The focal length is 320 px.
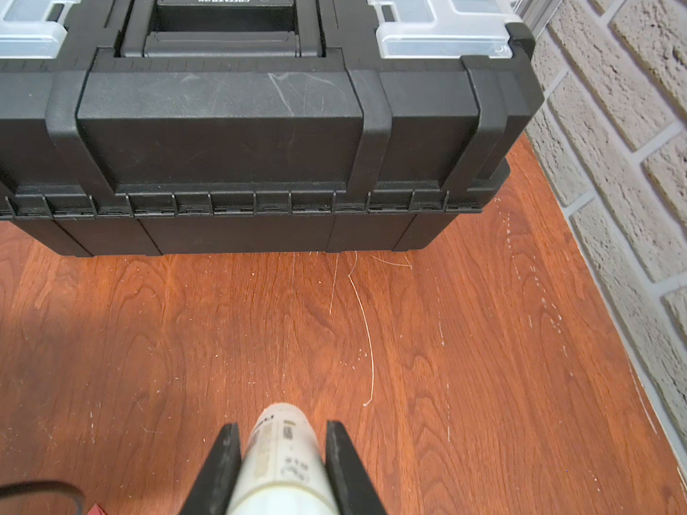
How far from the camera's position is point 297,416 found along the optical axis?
88 mm

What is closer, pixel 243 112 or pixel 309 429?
pixel 309 429

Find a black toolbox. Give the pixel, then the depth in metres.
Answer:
[221,130], 0.181 metres

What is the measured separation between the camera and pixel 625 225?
1.306 feet

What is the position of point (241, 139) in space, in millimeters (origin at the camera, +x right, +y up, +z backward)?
(-63, 68, -189)

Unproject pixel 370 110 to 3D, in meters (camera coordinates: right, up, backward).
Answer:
(0.014, 0.079, -0.192)

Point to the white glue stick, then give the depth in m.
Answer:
[286,461], 0.066 m

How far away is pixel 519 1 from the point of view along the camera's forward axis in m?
0.473

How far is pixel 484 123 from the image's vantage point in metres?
0.207

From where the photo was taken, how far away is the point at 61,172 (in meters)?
0.183

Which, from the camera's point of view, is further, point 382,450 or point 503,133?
point 382,450

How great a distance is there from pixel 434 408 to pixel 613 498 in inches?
5.64

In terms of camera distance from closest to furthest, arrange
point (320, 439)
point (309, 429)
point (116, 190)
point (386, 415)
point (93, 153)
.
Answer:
point (309, 429) < point (93, 153) < point (116, 190) < point (320, 439) < point (386, 415)

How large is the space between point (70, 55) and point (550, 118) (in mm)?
533

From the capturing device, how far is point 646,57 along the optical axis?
37.0 centimetres

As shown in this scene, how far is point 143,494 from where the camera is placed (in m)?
0.218

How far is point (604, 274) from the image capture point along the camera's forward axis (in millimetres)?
424

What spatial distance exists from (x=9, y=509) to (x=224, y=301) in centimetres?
21.2

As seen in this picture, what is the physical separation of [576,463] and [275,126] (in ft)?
1.118
